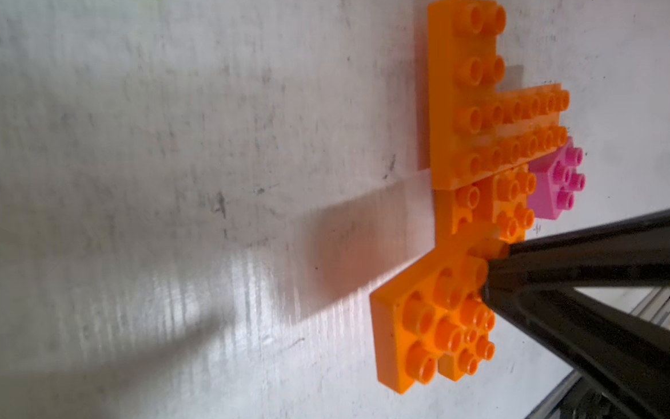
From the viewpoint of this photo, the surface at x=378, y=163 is 5.9 inches away.
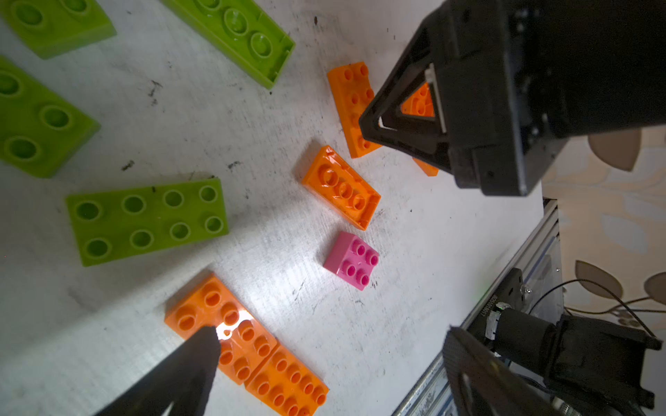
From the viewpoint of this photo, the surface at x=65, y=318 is 4.3 inches away.
